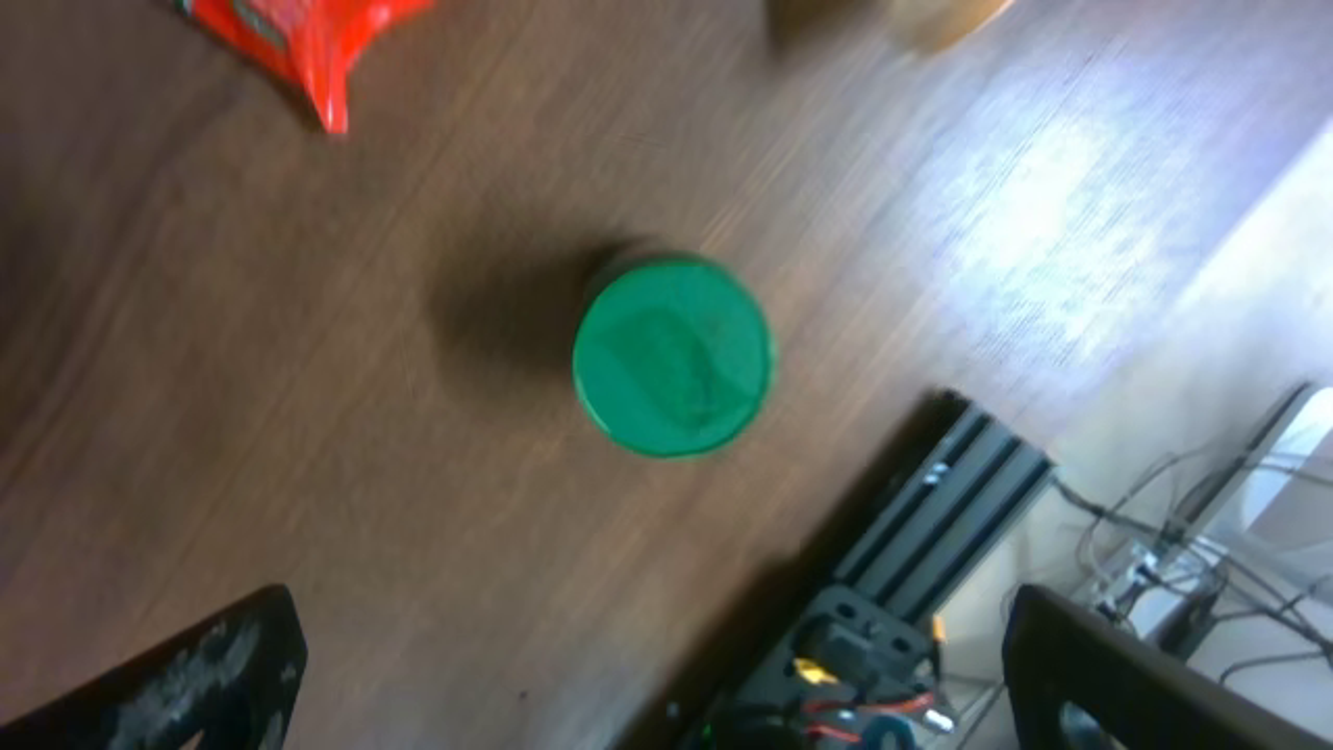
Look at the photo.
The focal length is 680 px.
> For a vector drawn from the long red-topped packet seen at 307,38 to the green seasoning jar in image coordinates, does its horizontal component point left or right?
right
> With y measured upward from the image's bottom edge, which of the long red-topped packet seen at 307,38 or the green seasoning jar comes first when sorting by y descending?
the long red-topped packet
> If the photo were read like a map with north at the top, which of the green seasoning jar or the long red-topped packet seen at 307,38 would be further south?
the green seasoning jar
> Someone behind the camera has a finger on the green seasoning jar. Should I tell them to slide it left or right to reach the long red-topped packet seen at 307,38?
left
